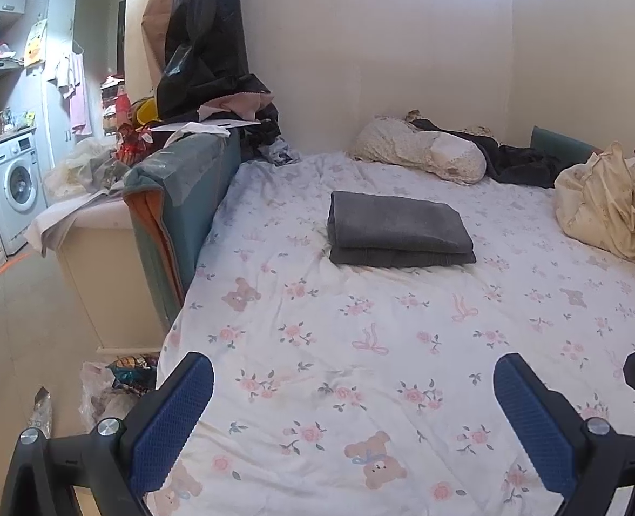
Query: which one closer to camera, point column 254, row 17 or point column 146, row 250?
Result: Point column 146, row 250
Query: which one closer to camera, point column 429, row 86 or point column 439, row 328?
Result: Point column 439, row 328
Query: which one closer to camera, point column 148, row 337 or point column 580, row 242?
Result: Point column 580, row 242
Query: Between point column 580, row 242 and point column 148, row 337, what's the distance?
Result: ~118.7 cm
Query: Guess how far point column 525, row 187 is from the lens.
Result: ~108.4 cm
